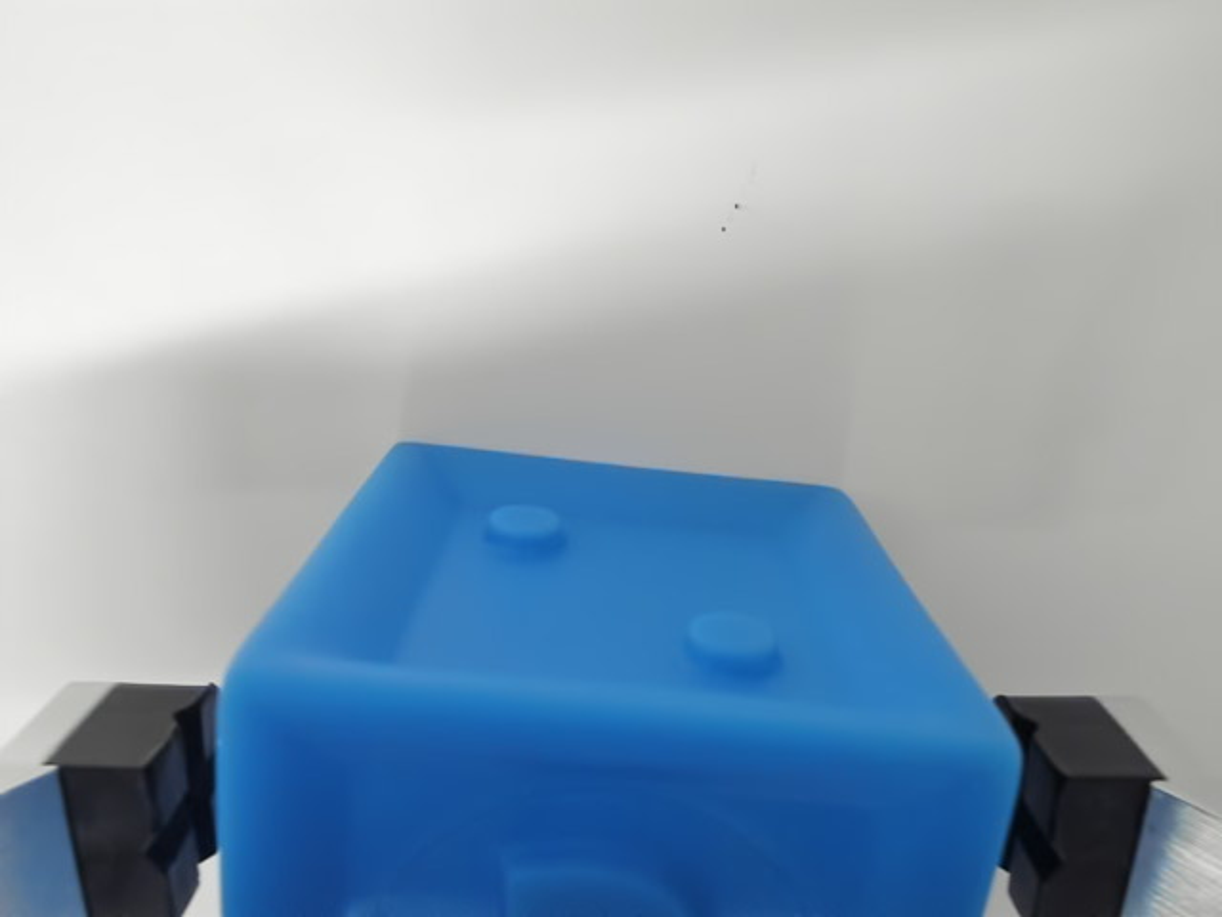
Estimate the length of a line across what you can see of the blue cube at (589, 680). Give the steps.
True span ≈ 5.4 cm
Edges: (228, 680), (972, 680)
Span in pixels = 972 - 228 = 744 px
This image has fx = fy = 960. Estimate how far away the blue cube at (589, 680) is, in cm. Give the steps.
Distance = focal length × true span / span in pixels = 960 × 5.4 / 744 = 7.0 cm
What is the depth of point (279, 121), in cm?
10.3
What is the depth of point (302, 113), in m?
0.103
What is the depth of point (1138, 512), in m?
0.115
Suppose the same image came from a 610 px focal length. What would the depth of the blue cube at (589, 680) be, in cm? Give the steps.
Distance = focal length × true span / span in pixels = 610 × 5.4 / 744 = 4.4 cm
